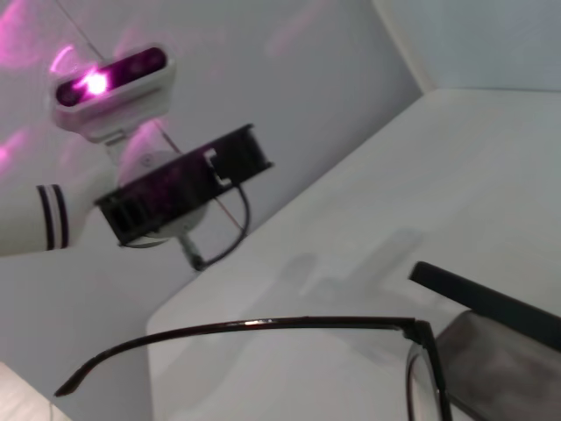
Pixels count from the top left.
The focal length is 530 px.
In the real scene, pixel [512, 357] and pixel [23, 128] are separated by 601 mm, point to point.
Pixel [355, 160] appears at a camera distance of 816 mm.
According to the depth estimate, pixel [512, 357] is 379 mm from the camera.
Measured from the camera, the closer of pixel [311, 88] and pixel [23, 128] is pixel [23, 128].
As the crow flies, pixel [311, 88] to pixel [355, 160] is 131 mm.
